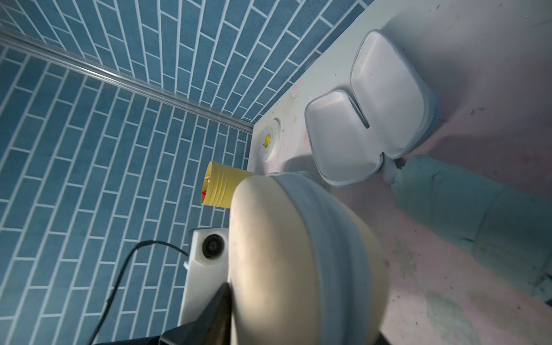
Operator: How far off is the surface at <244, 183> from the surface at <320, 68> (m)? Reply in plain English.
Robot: In the real scene, the surface at <320, 68> and the surface at <244, 183> are separated by 0.427m, point to point.
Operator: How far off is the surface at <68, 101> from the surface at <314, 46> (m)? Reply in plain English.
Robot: In the real scene, the surface at <314, 46> and the surface at <68, 101> are separated by 0.713m, point to point.
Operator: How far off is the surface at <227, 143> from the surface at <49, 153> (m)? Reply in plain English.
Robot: In the real scene, the surface at <49, 153> and the surface at <227, 143> are separated by 0.500m, point to point.
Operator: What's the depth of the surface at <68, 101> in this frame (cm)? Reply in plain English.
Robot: Measured from the camera, the surface at <68, 101> is 56.8cm away.
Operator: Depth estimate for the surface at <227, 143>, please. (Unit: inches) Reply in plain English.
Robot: The surface at <227, 143> has a depth from the camera of 31.2in.
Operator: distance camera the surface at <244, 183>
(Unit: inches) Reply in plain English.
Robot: The distance from the camera to the surface at <244, 183> is 4.1in.
